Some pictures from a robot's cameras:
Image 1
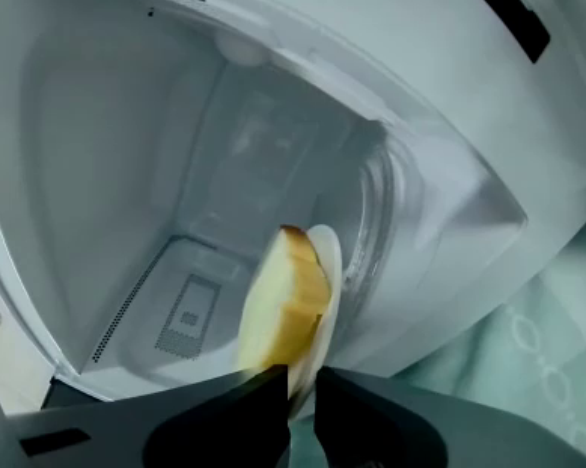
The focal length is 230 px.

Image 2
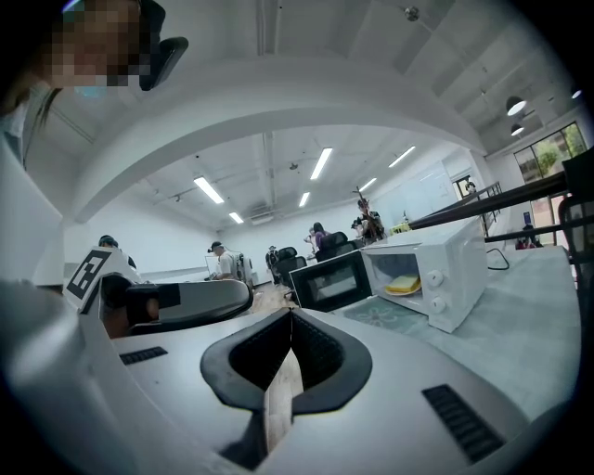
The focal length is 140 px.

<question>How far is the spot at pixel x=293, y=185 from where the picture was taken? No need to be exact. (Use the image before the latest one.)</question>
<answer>32 cm.</answer>
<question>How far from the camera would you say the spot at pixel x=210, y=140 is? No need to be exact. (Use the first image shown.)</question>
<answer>29 cm.</answer>
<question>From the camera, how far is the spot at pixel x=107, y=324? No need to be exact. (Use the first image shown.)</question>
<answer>20 cm.</answer>
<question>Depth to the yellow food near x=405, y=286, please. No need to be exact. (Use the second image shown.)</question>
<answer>43 cm.</answer>
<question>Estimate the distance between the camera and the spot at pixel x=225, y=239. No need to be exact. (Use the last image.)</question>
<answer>524 cm.</answer>
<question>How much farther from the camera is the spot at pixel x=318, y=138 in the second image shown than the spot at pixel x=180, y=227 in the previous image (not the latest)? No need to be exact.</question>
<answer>256 cm.</answer>
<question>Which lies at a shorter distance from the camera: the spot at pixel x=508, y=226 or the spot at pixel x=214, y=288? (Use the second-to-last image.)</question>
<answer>The spot at pixel x=508, y=226.</answer>
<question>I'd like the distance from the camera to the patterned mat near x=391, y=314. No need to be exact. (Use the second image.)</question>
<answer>43 cm.</answer>
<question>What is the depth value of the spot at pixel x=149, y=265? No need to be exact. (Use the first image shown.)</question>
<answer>29 cm.</answer>
